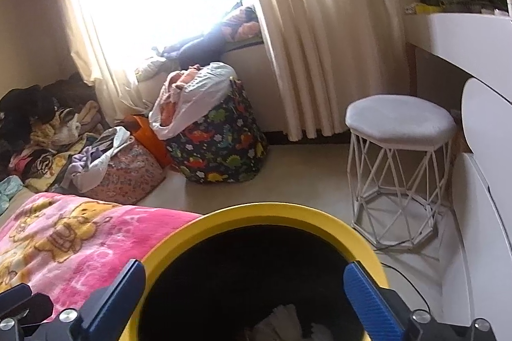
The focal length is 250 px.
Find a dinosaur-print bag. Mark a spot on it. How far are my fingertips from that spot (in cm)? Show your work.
Where the fingertips would meet: pixel (247, 263), depth ≈ 12.9 cm
Dinosaur-print bag: pixel (225, 146), depth ≈ 120.7 cm
Ahead = object depth − fingertip depth = 120.7 − 12.9 = 107.8 cm
Right of the fingertips ≈ -9.9 cm
Down from the fingertips ≈ -27.3 cm
Total distance = √(ahead² + right² + down²) = √(107.8² + (-9.9)² + (-27.3)²) = 111.6 cm
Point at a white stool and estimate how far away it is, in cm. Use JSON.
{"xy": [393, 124], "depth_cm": 56.4}
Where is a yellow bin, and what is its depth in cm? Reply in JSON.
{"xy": [222, 271], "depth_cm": 33.4}
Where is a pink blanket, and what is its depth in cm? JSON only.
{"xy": [66, 245], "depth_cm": 40.2}
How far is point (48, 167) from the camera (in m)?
1.349
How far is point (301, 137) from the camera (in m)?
1.292
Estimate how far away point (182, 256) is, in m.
0.302
